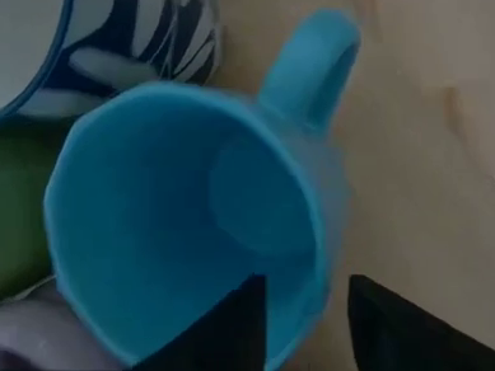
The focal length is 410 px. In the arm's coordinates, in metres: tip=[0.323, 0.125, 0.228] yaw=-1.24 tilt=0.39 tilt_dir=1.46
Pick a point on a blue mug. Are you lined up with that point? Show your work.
Blue mug: pixel (186, 210)
Where the gripper would land: (316, 297)
Gap right in the image ≈ -0.067 m
Gap up in the image ≈ 0.015 m
Image right, in the arm's axes = (cos(yaw), sin(yaw)) = (cos(-1.24), sin(-1.24)) = (0.325, -0.946)
Image up, in the arm's axes = (-sin(yaw), cos(yaw)) = (0.946, 0.325)
Move = gap right * image right + gap up * image up = -0.067 * (0.325, -0.946) + 0.015 * (0.946, 0.325) = (-0.008, 0.068) m
Target = tip + move = (0.323, 0.125) + (-0.008, 0.068) = (0.315, 0.193) m
Distance to move = sqrt((-0.008)^2 + 0.068^2) = 0.068 m
Lined up (within 0.02 m)? 0.068 >= 0.02, so no
